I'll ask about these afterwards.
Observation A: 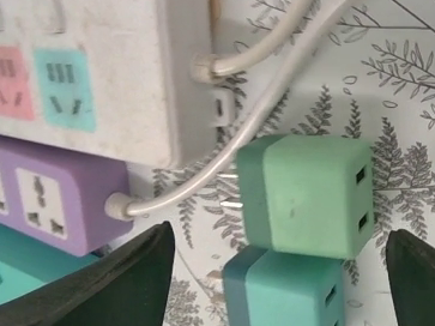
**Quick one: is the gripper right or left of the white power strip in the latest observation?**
right

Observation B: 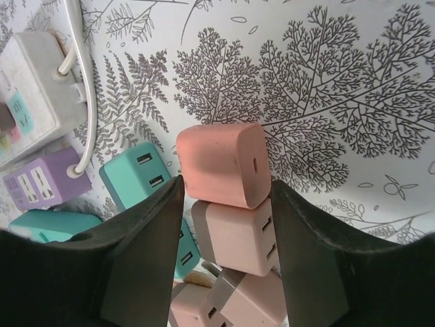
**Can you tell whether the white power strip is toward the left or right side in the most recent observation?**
left

